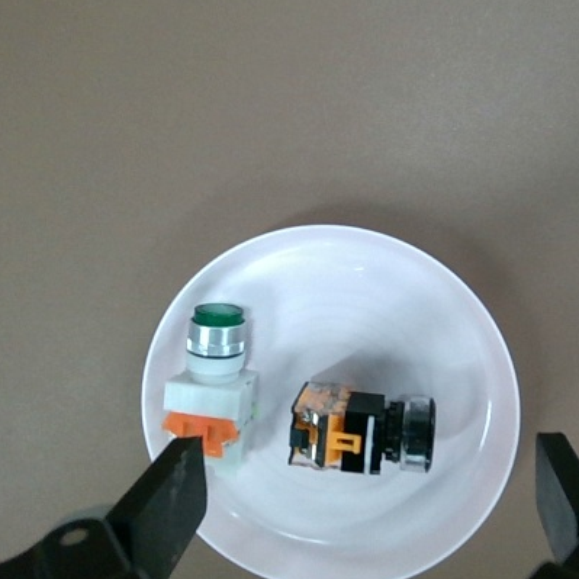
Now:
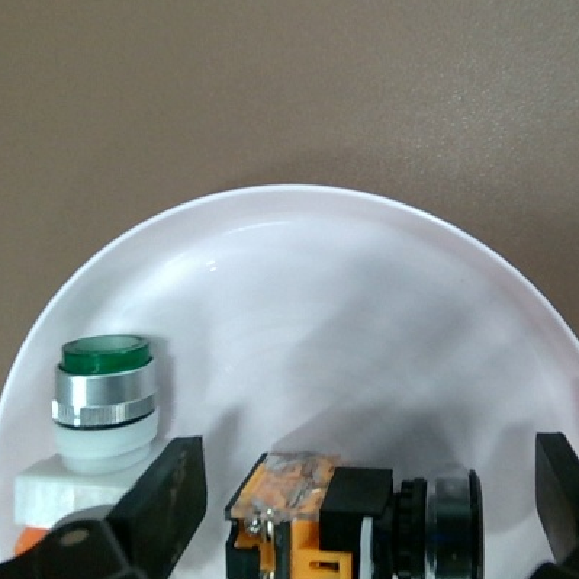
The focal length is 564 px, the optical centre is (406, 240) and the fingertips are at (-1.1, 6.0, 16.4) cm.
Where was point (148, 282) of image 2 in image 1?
[243, 273]
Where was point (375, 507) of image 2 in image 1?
[375, 411]
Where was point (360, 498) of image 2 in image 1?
[367, 407]
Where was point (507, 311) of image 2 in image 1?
[459, 307]
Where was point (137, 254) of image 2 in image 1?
[239, 257]
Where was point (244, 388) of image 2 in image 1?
[297, 341]
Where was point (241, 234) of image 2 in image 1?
[300, 250]
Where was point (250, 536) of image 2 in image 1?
[303, 423]
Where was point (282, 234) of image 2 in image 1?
[326, 251]
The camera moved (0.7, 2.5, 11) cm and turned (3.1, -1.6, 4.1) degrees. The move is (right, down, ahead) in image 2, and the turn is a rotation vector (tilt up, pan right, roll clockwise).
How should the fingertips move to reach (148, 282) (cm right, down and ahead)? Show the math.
Match in image 1: (243, 273)
Lens distortion: small
Without the rotation = (243, 273) rotated by (-3.1, 1.6, -4.1) degrees = (263, 314)
Shift in x = 263 - 148 = 115 px
Pixels from centre = 263 - 406 = -143 px
Depth = (focal length * move right - pixels from centre * move ahead) / shift = (564 * 0.7 - (-143) * 11) / 115 = (394.8 - (-1573)) / 115 = 1967.8 / 115 = 17.1 cm
Right of the camera = (x - centre x) * depth / focal length = (148 - 406) * 17.1 / 564 = -7.8 cm
Down from the camera = (y - centre y) * depth / focal length = (282 - 240) * 17.1 / 564 = 1.3 cm
From the fingertips = (right, down, depth) - fingertips = (-7.8, 1.3, 17.1) - (-1.1, 6.0, 16.4) = (-6.7, -4.7, 0.7) cm
Between the fingers? no
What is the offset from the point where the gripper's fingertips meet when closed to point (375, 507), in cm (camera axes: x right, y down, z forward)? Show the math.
Match in image 1: (375, 411)
Lens distortion: small
Without the rotation = (375, 411) rotated by (-3.1, 1.6, -4.1) degrees = (404, 446)
Shift in y = 446 - 507 = -61 px
Pixels from centre = 446 - 240 = 206 px
Depth = (focal length * move down - pixels from centre * move ahead) / shift = (564 * 2.5 - 206 * 11) / (-61) = (1410 - 2266) / (-61) = -856 / (-61) = 14.0 cm
Right of the camera = (x - centre x) * depth / focal length = (375 - 406) * 14.0 / 564 = -0.8 cm
Down from the camera = (y - centre y) * depth / focal length = (507 - 240) * 14.0 / 564 = 6.6 cm
From the fingertips = (right, down, depth) - fingertips = (-0.8, 6.6, 14.0) - (-1.1, 6.0, 16.4) = (0.3, 0.6, -2.4) cm
Between the fingers? yes
